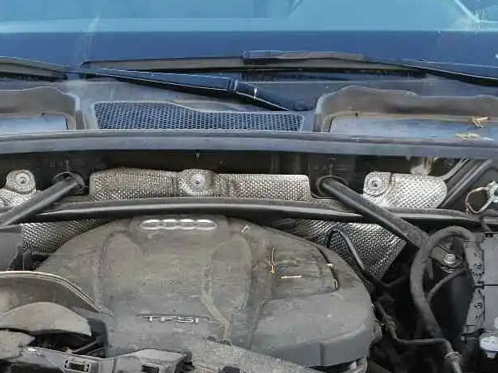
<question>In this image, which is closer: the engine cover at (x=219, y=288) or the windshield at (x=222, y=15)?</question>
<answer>Looks like the engine cover.</answer>
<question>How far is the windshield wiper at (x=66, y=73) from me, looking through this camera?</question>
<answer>Around 212.1 centimetres.</answer>
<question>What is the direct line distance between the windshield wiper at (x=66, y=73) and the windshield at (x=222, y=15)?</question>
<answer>About 28.6 centimetres, straight-line.</answer>
